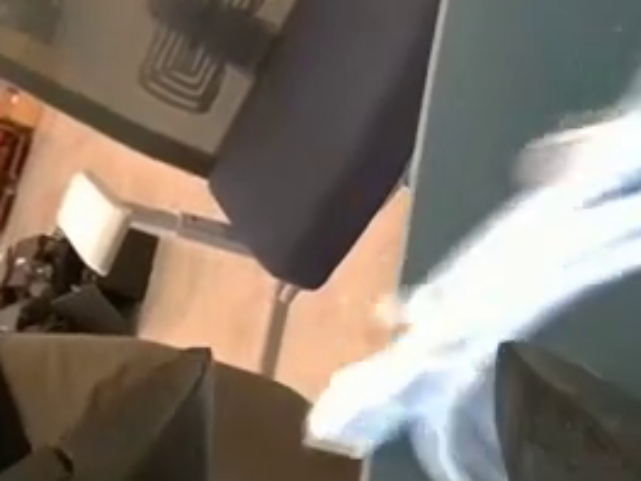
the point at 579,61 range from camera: 23 cm
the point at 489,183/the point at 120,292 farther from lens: The point at 120,292
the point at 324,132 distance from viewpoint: 122 cm
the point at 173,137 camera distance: 146 cm
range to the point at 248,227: 133 cm
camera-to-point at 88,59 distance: 136 cm
